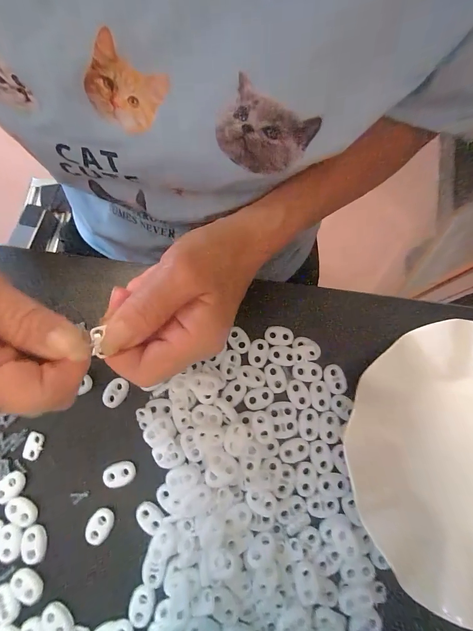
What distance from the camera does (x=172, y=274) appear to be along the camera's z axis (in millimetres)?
155

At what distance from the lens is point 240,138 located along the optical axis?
0.183 meters

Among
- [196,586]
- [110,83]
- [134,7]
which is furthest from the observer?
[196,586]

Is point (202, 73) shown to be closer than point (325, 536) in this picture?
Yes

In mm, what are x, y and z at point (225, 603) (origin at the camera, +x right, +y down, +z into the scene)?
(-7, 186, 193)

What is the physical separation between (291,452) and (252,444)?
3.2cm

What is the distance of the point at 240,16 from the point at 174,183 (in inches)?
4.28

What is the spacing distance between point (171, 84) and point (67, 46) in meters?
0.053

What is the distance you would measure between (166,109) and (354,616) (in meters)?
0.338

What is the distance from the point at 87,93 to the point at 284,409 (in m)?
0.238

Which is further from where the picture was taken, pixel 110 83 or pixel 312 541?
pixel 312 541

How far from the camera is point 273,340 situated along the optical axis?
238 mm

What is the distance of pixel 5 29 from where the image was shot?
14.5cm

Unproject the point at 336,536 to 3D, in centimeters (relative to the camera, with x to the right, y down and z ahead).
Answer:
(6.7, 14.9, 20.1)

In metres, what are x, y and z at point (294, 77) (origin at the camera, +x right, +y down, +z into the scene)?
(0.030, -0.124, 0.156)

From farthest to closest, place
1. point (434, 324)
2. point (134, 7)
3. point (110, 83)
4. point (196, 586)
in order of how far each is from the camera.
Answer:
1. point (434, 324)
2. point (196, 586)
3. point (110, 83)
4. point (134, 7)

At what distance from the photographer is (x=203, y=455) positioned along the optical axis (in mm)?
210

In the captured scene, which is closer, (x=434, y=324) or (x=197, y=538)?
(x=197, y=538)

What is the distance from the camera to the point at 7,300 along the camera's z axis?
143mm

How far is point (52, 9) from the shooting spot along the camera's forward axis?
0.469ft

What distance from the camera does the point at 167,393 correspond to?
0.750 ft

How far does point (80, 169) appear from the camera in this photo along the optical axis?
22.7cm

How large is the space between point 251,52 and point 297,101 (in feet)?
0.108
